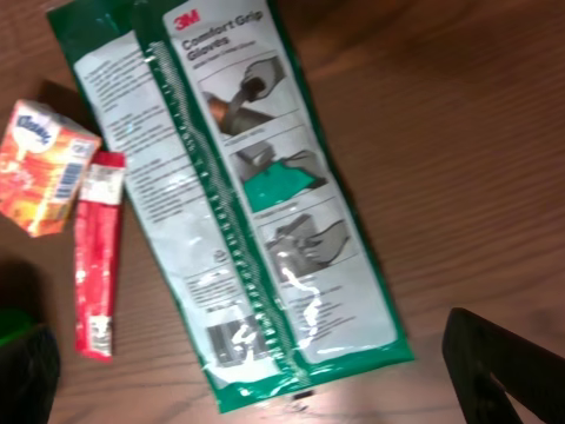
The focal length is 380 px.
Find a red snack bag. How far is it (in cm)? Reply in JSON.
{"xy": [99, 206], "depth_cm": 25.4}
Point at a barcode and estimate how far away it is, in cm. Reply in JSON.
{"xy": [238, 342], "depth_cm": 25.5}
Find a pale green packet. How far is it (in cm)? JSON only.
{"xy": [186, 66], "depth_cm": 22.9}
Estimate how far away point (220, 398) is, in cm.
26.7
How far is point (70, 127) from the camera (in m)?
0.234
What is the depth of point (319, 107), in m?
0.237
